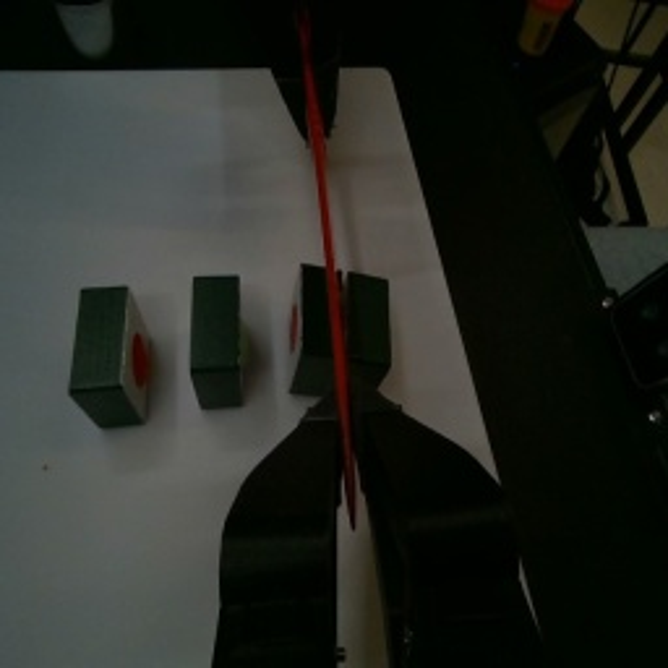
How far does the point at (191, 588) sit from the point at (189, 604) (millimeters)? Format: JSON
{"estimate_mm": 5}
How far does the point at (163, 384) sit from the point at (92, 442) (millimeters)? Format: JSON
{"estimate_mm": 36}
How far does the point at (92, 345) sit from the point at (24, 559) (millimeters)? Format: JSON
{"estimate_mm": 72}
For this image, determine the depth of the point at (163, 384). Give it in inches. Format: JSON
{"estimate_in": 8}
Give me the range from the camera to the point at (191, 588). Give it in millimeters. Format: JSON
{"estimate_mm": 175}
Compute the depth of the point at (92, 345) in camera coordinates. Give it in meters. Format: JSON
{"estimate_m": 0.17}
